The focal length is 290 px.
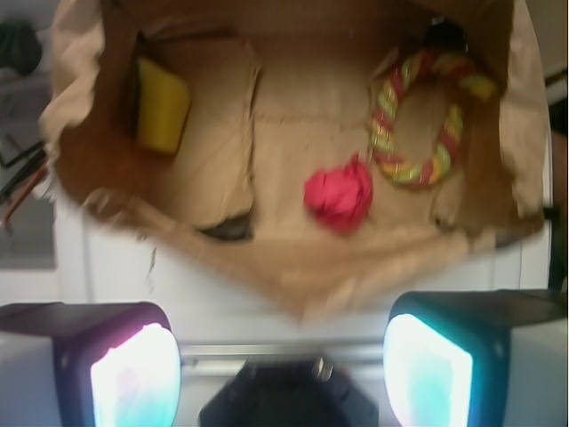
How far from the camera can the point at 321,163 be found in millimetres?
249

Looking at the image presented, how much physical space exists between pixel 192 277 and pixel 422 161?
0.217m

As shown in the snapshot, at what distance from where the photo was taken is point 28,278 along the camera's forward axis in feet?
0.812

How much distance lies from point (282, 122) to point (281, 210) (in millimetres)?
76

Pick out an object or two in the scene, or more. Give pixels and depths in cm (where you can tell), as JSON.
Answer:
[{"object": "rope", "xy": [419, 172]}, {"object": "yellow block", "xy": [163, 107], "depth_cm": 22.2}, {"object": "bag", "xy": [294, 267]}, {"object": "crumpled red paper ball", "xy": [339, 195], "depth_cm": 21.4}]

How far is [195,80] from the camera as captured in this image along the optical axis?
25.2 centimetres

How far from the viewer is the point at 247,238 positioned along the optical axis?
245 millimetres

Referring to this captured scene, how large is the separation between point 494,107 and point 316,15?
0.154 metres

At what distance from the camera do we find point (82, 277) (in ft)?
0.803

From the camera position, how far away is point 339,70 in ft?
0.824

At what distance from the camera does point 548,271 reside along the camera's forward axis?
24.0cm

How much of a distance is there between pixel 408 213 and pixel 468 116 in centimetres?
8.9

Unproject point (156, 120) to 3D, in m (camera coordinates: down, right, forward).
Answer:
(-0.074, -0.088, 0.222)

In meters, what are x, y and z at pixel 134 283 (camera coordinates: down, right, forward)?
(0.056, -0.115, 0.244)

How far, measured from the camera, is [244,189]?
246 mm
